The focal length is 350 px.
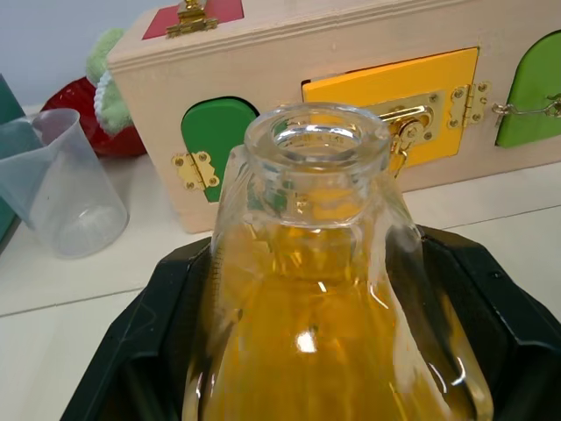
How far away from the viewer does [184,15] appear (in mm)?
198

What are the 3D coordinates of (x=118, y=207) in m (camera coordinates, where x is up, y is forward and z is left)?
(0.003, 0.276, 0.128)

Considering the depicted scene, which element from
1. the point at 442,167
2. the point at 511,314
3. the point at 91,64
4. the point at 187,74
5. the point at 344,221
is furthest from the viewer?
the point at 91,64

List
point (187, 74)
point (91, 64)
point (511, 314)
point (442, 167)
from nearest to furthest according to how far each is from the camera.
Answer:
point (511, 314), point (187, 74), point (442, 167), point (91, 64)

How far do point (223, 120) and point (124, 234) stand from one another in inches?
5.68

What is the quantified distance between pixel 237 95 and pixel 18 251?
237mm

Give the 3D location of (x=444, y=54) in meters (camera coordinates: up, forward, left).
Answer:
(0.085, 0.186, -0.090)

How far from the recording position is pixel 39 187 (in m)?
0.225

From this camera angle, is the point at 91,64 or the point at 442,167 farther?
the point at 91,64

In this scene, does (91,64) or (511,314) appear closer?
(511,314)

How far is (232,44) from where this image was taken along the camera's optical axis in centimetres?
17.6

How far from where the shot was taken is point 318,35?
0.577ft

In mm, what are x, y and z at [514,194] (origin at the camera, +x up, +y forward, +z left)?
(12, 240, -165)

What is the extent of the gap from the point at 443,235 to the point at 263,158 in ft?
0.153

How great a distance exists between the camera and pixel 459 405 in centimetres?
6.3

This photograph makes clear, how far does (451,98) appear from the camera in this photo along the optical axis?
0.201 metres

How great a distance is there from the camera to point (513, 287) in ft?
0.215

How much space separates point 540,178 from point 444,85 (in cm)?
11.6

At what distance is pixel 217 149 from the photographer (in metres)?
0.211

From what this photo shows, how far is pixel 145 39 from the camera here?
0.615 feet

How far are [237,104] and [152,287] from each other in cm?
14.6

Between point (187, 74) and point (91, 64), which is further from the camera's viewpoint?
point (91, 64)

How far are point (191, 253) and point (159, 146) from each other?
5.78 inches
